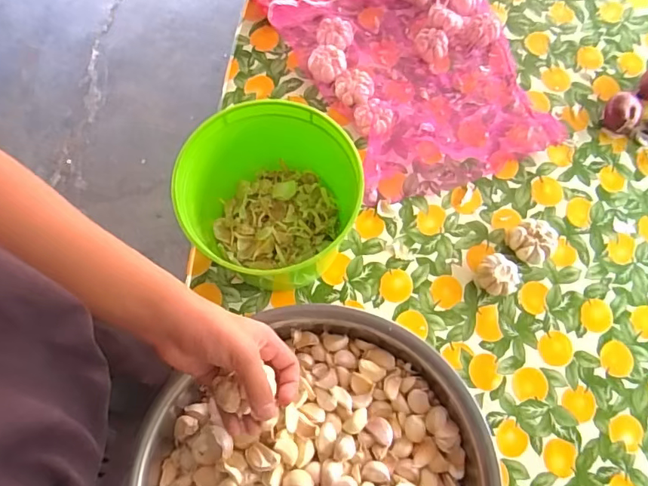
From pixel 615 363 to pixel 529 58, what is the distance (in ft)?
1.626

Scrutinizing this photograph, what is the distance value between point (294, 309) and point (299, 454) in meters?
0.155

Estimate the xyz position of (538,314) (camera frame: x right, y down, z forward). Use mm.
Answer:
(300, 100, 673)

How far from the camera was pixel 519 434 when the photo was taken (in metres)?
0.620

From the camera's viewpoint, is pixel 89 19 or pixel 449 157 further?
pixel 89 19

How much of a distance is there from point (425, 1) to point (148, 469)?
2.562ft

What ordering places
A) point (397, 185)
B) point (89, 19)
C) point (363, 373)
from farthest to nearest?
point (89, 19)
point (397, 185)
point (363, 373)

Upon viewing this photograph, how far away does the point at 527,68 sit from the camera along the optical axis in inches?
31.63

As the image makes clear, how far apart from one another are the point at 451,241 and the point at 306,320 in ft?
0.882

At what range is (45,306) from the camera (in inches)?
12.87

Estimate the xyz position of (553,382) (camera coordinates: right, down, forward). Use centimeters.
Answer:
(30.6, 18.6, 64.1)

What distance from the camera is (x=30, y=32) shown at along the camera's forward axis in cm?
162.3

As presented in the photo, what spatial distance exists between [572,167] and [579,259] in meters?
0.148

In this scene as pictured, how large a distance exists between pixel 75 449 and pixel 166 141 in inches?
50.98

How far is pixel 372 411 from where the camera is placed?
1.805ft

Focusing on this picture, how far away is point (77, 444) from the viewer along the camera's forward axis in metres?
0.338

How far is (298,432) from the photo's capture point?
517 mm

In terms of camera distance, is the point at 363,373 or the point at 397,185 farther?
the point at 397,185

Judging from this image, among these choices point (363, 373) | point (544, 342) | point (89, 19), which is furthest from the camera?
point (89, 19)

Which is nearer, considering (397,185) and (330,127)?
(330,127)

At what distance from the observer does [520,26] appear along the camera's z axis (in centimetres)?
82.8

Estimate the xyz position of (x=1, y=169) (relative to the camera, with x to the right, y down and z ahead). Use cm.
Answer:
(-24.4, -5.5, 38.5)

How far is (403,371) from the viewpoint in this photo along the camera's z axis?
0.559 metres
